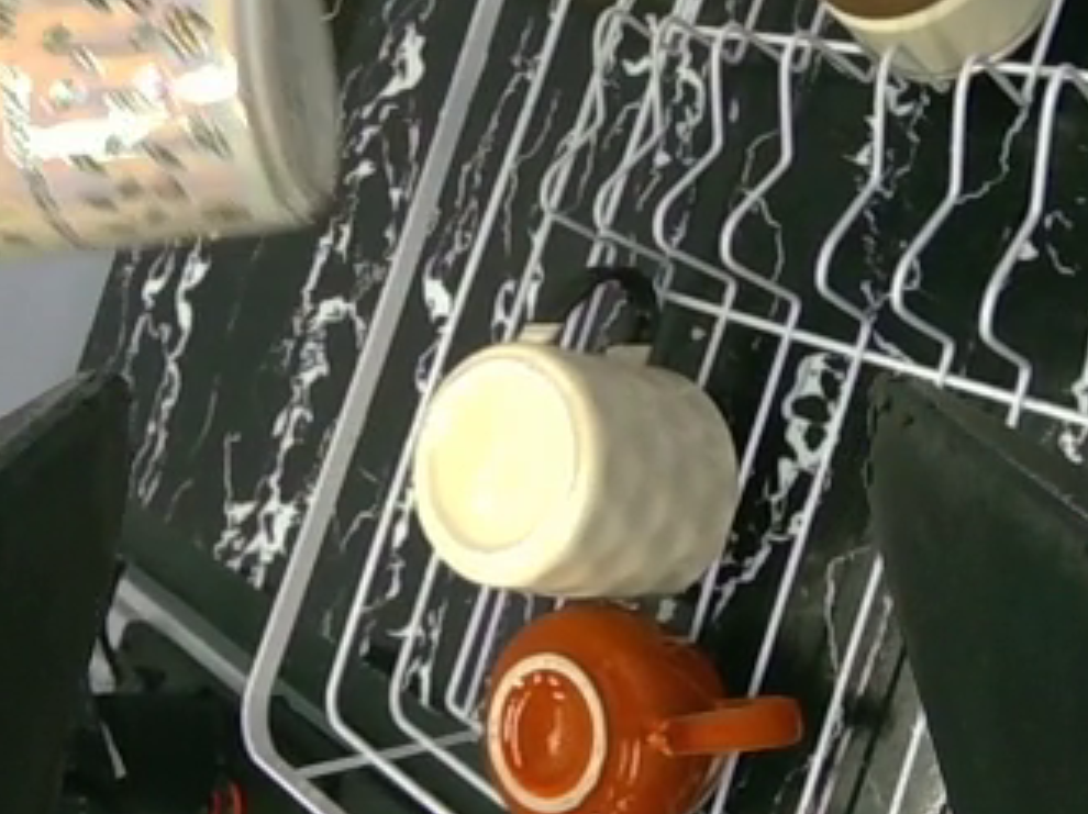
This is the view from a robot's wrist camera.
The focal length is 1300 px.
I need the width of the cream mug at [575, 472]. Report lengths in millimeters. ~109 millimeters
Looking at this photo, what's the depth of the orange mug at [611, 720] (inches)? ~16.3 inches
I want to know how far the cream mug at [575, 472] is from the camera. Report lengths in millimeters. ~411 millimeters
